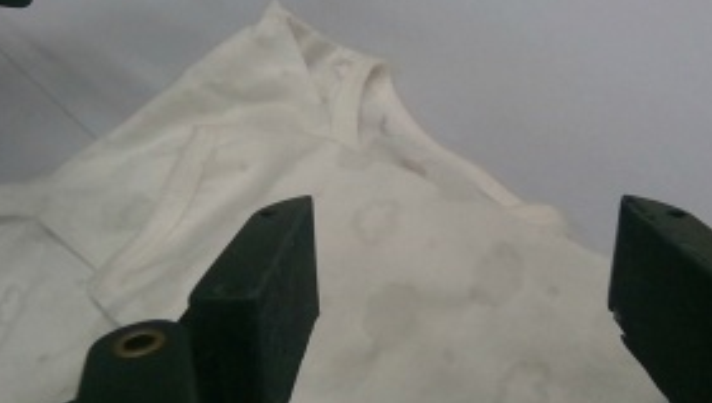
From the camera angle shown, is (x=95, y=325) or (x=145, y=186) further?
(x=145, y=186)

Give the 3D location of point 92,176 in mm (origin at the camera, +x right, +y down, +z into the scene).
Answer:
(-100, -10, 222)

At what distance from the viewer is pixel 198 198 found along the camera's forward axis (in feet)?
0.694

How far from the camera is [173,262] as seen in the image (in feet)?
0.660

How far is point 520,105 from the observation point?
0.235m

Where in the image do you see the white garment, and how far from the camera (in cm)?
(386, 282), 18.4 cm

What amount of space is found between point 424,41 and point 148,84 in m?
0.134

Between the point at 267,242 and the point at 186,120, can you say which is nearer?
the point at 267,242

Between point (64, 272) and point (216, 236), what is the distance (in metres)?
0.055

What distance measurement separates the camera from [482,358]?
0.165 metres

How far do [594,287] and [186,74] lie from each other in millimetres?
180

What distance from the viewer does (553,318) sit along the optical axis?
159 millimetres

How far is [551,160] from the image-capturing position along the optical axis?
215 millimetres

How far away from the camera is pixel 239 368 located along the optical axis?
6.8 centimetres

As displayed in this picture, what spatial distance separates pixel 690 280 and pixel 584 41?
212 mm

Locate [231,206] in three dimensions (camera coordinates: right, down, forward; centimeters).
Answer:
(-4.5, 0.2, 20.7)

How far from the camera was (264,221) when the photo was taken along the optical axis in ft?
0.282

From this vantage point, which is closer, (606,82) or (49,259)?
(49,259)
